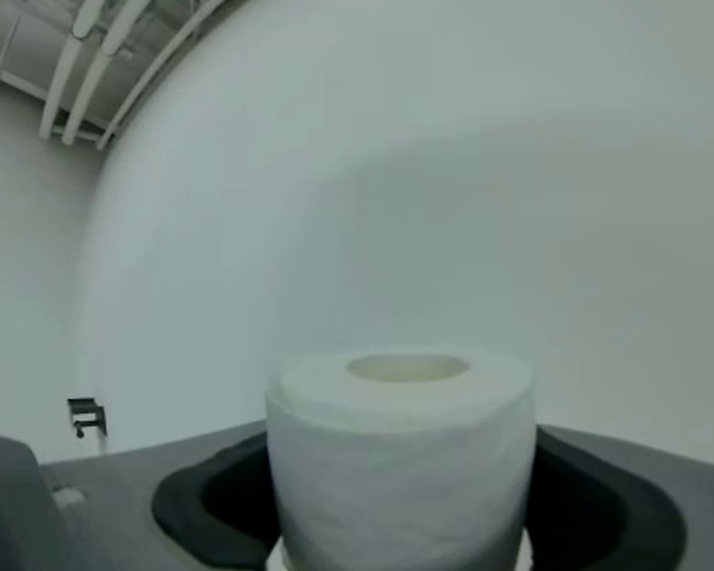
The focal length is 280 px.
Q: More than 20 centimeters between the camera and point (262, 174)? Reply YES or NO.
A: YES
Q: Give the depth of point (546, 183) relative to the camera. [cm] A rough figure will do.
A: around 17 centimeters
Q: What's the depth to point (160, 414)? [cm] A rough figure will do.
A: around 43 centimeters
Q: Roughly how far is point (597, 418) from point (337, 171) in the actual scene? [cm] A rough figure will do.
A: around 32 centimeters
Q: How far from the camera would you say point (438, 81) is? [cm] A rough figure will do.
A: around 24 centimeters
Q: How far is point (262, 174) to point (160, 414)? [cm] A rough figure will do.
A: around 45 centimeters
